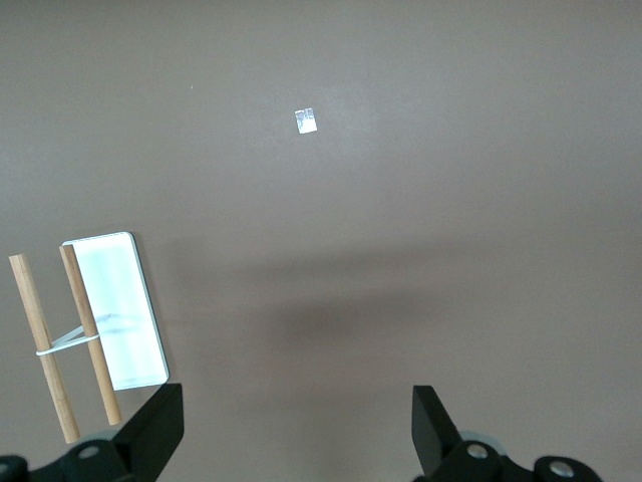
Question: Do you think the spot at (158, 398) or the spot at (508, 350) is closer to the camera?
Answer: The spot at (158, 398) is closer to the camera.

Question: Of the spot at (424, 30) and the spot at (466, 446), which is a longer way from the camera?
Answer: I'd go with the spot at (424, 30).

Question: Report the depth value at the spot at (61, 187).
Answer: Around 55.9 centimetres.

Question: Please tell me the depth of the spot at (472, 271) as seen from the camera.
Answer: Estimated at 55.6 centimetres.

Question: Roughly how far is the spot at (466, 446) from the spot at (61, 187) in the actual scene?
Answer: ~63.3 centimetres

Question: I'm wondering how far the spot at (165, 38) is from the spot at (508, 350).
Answer: 65.5 centimetres or so.

